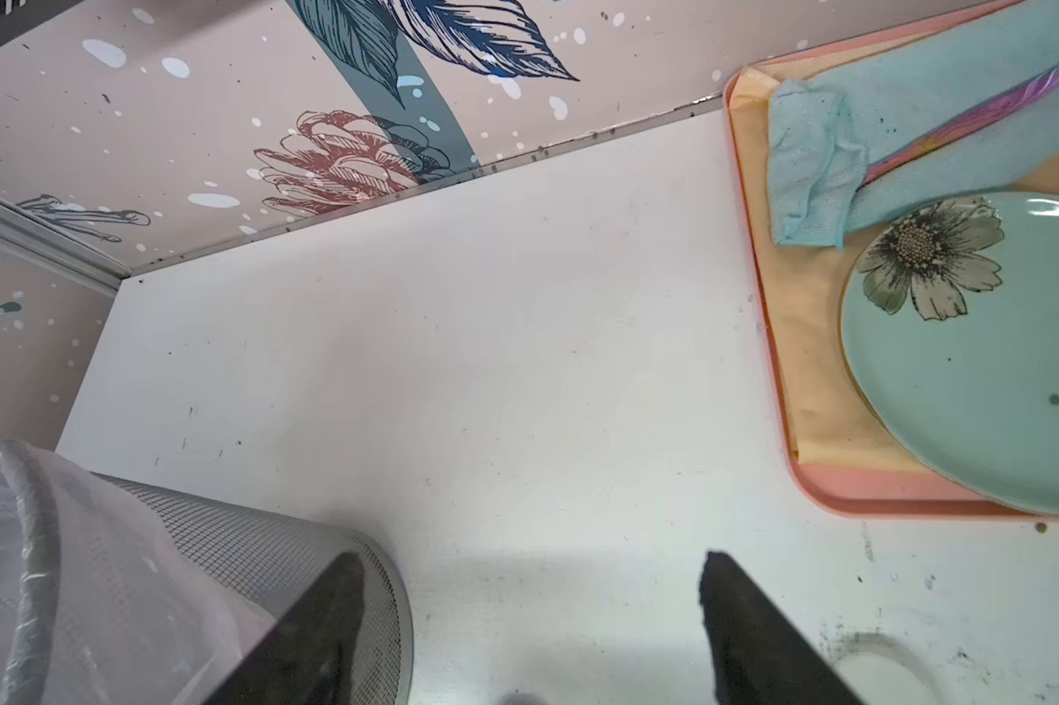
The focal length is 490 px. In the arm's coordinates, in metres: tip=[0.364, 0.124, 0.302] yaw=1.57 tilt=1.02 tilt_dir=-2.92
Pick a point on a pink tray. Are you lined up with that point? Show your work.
Pink tray: pixel (850, 492)
Going straight down, the gripper lands at: (670, 592)
Error right in the image ≈ 0.121 m
Error up in the image ≈ 0.053 m
Image right, in the arm's axes = (cos(yaw), sin(yaw)) = (cos(1.57), sin(1.57)) = (0.001, 1.000)
Image up, in the arm's axes = (-sin(yaw), cos(yaw)) = (-1.000, 0.001)
Move = error right · image right + error up · image up = 0.121 · (0.001, 1.000) + 0.053 · (-1.000, 0.001) = (-0.053, 0.121) m
Goal = tip + move = (0.364, 0.124) + (-0.053, 0.121) = (0.311, 0.245) m
Distance to move = √((-0.053)² + 0.121²) = 0.132 m
Lined up (within 0.02 m)? 0.132 ≥ 0.02, so no
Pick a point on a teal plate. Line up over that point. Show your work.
Teal plate: pixel (1033, 314)
Going straight down, the gripper lands at: (670, 592)
Error right in the image ≈ 0.248 m
Error up in the image ≈ 0.147 m
Image right, in the arm's axes = (cos(yaw), sin(yaw)) = (cos(1.57), sin(1.57)) = (0.001, 1.000)
Image up, in the arm's axes = (-sin(yaw), cos(yaw)) = (-1.000, 0.001)
Move = error right · image right + error up · image up = 0.248 · (0.001, 1.000) + 0.147 · (-1.000, 0.001) = (-0.147, 0.248) m
Goal = tip + move = (0.364, 0.124) + (-0.147, 0.248) = (0.217, 0.372) m
Distance to move = √((-0.147)² + 0.248²) = 0.288 m
Already lined up (within 0.02 m)? 0.288 ≥ 0.02, so no
